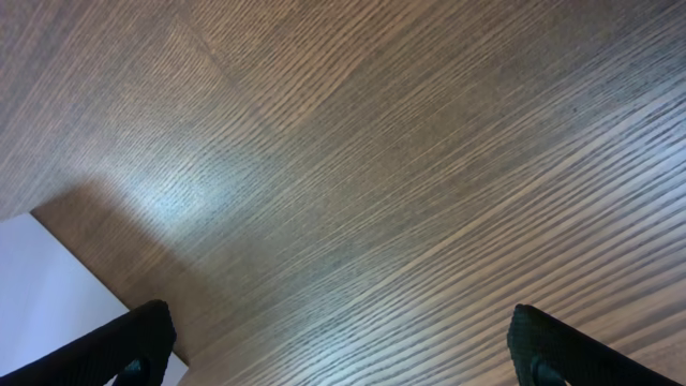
Operator: please estimate depth for point 600,189
Give it in millimeters. Format: JSON
Robot: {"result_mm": 207}
Operator: Please report how much more distance separates the camera from point 42,190 than from point 661,158. Give it in millimeters. Format: JSON
Robot: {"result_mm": 82}
Operator: Looking at this photo, what's the depth of point 103,42 in millimeters? Format: JSON
Robot: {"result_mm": 232}
Operator: Report the depth value at point 513,305. Give it in millimeters. Format: JSON
Robot: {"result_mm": 239}
Operator: distance from point 661,158 to point 600,189 in millimeters? Format: JSON
Robot: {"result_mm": 34}
Operator: how far away is point 403,221 from the camera in this shot
Give it in millimeters. Format: JSON
Robot: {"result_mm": 234}
Operator: What is the depth value of point 541,105 in millimeters? Format: JSON
Robot: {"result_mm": 198}
Operator: If you measured straight from point 42,190 to point 541,105 with a ruler, what would you get in millimeters? Format: JSON
Robot: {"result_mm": 368}
